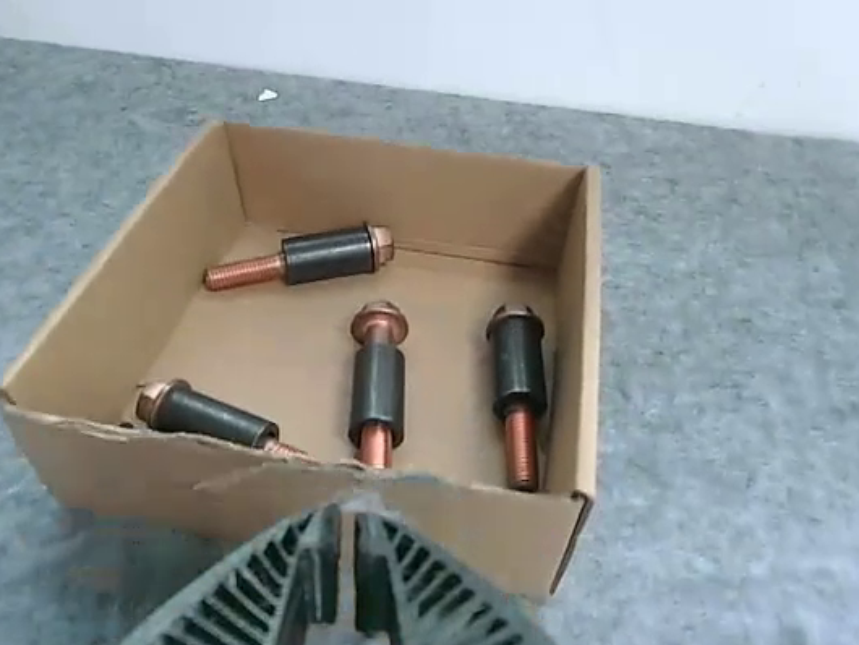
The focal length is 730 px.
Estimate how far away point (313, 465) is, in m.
0.178
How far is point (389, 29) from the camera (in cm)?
40.2
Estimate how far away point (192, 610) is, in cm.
9.6
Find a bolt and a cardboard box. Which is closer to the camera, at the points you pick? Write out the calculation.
Bolt: at (514, 328), depth: about 25.5 cm
Cardboard box: at (493, 230), depth: about 29.7 cm
Depths: 25.5 < 29.7
Closer to the camera: bolt
